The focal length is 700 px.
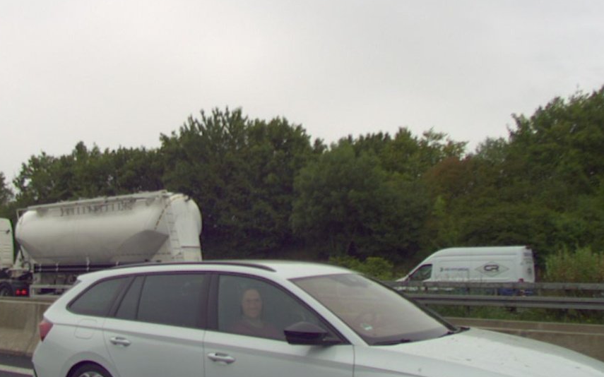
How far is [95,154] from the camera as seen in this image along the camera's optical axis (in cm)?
6802

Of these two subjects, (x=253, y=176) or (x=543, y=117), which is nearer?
(x=543, y=117)

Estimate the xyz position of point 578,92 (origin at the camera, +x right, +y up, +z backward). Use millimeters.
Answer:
(17626, 5987, -51567)

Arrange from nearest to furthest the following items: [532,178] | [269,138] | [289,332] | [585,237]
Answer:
[289,332], [585,237], [532,178], [269,138]

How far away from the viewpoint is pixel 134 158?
2625 inches

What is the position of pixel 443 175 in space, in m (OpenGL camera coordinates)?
(9.40, 0.80, -51.61)

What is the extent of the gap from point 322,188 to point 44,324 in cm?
4200

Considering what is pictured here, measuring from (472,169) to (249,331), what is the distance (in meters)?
47.9

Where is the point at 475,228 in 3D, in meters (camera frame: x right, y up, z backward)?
(9.91, -2.39, -44.33)

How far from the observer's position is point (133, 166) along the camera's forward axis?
2552 inches

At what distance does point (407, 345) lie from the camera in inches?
201

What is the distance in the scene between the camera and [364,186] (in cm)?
4768

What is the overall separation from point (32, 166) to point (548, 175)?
50940 millimetres

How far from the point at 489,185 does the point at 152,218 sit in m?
32.7

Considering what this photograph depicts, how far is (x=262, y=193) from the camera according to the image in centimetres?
5360

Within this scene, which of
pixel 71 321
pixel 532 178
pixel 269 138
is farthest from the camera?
pixel 269 138

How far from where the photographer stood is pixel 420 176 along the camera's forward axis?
182 ft

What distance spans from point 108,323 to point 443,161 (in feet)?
160

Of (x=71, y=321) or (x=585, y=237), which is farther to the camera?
(x=585, y=237)

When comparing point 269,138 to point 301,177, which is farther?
point 269,138

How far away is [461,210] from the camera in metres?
47.9

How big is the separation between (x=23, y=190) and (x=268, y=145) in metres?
31.8

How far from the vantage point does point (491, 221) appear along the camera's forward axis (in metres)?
44.1
